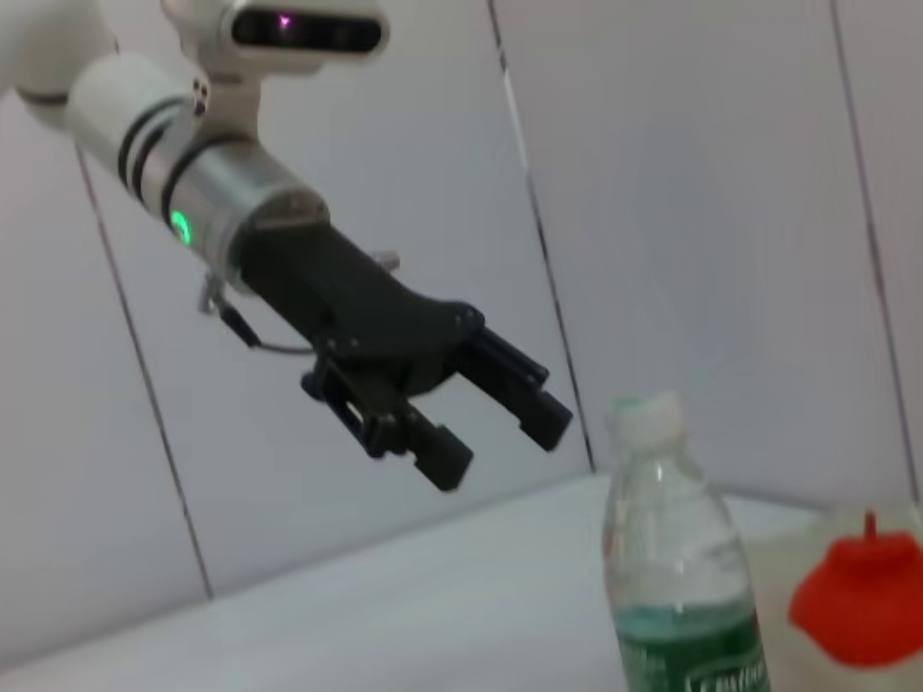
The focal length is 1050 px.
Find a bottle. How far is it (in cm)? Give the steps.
Position in the image: (675, 560)
Edge pixels: (614, 618), (750, 593)
Apparent size = √((750 − 614)² + (618 − 593)²) = 138 px
Physical size ≈ 5.6 cm
Depth = focal length × physical size ÷ apparent size = 1050 × 5.6 ÷ 138 = 42.6 cm
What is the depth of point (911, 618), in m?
0.491
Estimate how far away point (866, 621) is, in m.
0.495
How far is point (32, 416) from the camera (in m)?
0.881
